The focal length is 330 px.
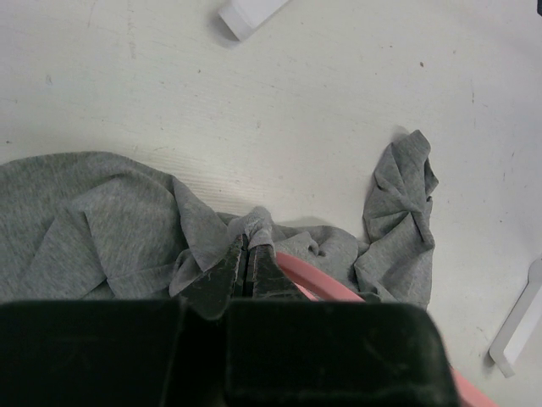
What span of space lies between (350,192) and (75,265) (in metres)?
0.27

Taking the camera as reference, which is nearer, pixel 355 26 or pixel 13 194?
pixel 13 194

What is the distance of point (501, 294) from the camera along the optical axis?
19.52 inches

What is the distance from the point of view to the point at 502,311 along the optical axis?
19.54 inches

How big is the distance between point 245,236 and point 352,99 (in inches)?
10.89

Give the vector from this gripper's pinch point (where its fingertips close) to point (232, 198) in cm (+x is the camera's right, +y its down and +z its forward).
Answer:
(-2.3, -2.4, 14.9)

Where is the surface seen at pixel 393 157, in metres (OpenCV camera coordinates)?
(0.149, -0.057, 0.383)

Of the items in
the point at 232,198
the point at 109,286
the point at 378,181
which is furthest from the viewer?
the point at 378,181

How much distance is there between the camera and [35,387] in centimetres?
3.0

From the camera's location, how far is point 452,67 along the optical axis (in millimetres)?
449

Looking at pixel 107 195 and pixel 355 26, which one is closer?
pixel 107 195

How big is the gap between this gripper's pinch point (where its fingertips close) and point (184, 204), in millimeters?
107

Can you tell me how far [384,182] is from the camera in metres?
0.36

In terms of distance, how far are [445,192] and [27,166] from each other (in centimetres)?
45.6

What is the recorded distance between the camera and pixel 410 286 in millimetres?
318

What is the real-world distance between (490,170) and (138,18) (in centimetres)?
50.0

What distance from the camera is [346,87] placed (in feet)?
1.19

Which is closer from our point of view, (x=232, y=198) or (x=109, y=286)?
(x=109, y=286)

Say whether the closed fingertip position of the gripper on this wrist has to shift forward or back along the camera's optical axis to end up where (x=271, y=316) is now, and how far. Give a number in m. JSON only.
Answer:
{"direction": "back", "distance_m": 0.116}

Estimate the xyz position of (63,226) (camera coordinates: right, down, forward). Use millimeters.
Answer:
(-130, 13, 214)

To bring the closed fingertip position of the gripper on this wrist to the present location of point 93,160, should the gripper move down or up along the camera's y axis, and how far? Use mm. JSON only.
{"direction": "up", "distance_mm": 50}

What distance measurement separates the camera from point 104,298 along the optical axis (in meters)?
0.22

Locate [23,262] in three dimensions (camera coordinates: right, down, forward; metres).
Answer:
(-0.162, 0.037, 0.220)

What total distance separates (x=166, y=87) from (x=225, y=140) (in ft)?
0.21

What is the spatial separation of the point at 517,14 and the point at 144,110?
1.997 ft

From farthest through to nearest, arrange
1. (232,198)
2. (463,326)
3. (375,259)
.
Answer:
1. (463,326)
2. (375,259)
3. (232,198)

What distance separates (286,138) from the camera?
0.33m
